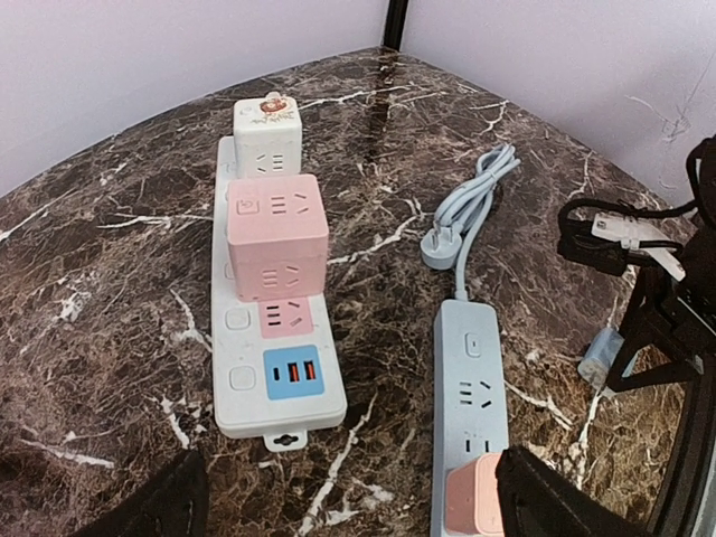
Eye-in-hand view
How far is the white power strip @ (276, 385) from me, looking through this camera (centimetres)?
~21.8 centimeters
fingers -> the pink plug @ (471, 487): lateral, vertical, depth (centimetres)?
right 5.6 centimeters, down 7.2 centimeters, forward 4.0 centimeters
Say whether the grey power strip @ (471, 403) is left of the gripper.
no
What's the distance from my viewpoint to the grey power strip @ (471, 403) (centimetres)?
~22.4 centimeters
What lateral offset do the fingertips have to make up to be aligned with the white power strip @ (276, 385) (centimetres)?
left 4.6 centimeters
